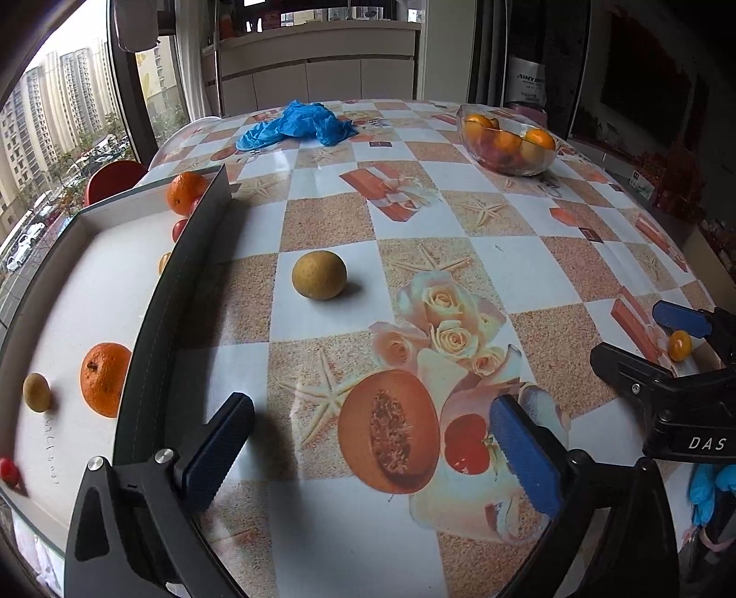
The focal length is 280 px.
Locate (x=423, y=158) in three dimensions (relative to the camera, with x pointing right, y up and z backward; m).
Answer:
(0.055, 0.164, -0.263)

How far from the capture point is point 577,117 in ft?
4.529

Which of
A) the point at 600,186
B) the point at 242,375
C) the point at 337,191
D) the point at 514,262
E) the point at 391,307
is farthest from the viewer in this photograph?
the point at 600,186

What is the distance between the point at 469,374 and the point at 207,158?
1.316 ft

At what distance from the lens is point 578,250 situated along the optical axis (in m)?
0.178

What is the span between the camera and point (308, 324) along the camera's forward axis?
0.138 meters

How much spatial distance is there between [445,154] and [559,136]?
88.79 inches

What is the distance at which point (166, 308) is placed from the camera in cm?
11.7

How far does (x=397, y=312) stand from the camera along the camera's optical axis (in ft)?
0.465

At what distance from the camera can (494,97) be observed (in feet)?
3.601

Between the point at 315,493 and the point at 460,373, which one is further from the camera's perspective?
the point at 460,373

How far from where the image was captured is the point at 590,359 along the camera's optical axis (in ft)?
0.398

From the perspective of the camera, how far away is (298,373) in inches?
4.81

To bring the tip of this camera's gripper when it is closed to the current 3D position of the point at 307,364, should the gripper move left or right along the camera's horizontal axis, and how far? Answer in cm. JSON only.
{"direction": "left", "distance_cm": 2.9}

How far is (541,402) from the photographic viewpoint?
11.1 centimetres

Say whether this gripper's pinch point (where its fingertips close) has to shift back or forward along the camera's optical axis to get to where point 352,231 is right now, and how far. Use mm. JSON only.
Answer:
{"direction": "forward", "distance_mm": 52}

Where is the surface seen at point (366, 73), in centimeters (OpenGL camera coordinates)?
(-2.3, 125.1, -108.4)

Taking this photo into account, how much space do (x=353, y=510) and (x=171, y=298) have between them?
5.24 inches

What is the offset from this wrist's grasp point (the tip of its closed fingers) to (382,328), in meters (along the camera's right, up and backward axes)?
(0.006, 0.028, -0.005)

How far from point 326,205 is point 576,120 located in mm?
2525

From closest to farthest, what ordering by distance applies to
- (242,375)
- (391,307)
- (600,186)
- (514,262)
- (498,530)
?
1. (498,530)
2. (242,375)
3. (391,307)
4. (514,262)
5. (600,186)

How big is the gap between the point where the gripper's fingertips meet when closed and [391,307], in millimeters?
42

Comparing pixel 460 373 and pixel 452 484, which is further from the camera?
pixel 460 373

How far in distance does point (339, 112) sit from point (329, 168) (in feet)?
0.871

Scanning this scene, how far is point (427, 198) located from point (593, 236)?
0.530 feet

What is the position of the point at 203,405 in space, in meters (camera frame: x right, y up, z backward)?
(-0.078, -0.042, -0.110)

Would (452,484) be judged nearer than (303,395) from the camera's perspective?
Yes
